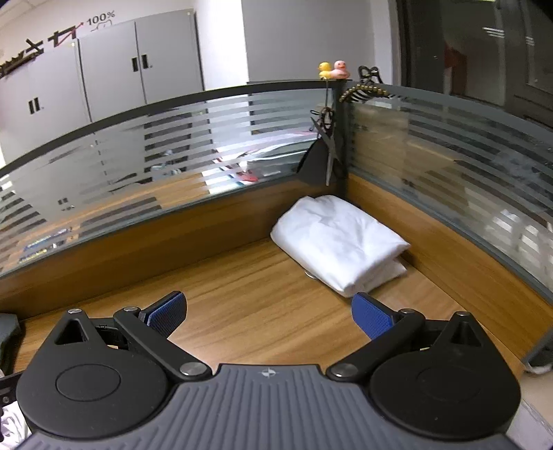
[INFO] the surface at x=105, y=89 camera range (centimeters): 145
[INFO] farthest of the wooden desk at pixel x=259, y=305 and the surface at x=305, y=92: surface at x=305, y=92
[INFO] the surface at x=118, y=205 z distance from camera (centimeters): 40
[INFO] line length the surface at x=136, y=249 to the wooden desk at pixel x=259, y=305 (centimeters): 24
